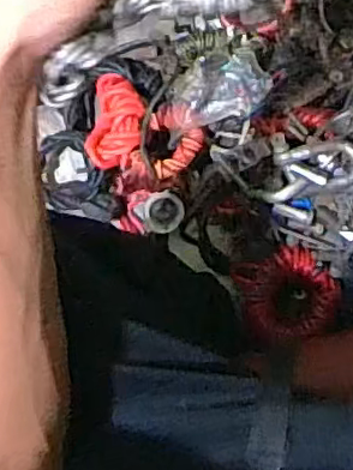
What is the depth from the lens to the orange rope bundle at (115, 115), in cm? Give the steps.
Edges: (120, 74), (102, 170)
Physical span across the view ~ 11.3 cm
Span in pixels = sqrt((120 - 102)**2 + (170 - 74)**2) = 98 px
Focal length ~ 690 px
Depth = focal length * physical span / span in pixels = 690 * 11.3 / 98 = 79.6 cm
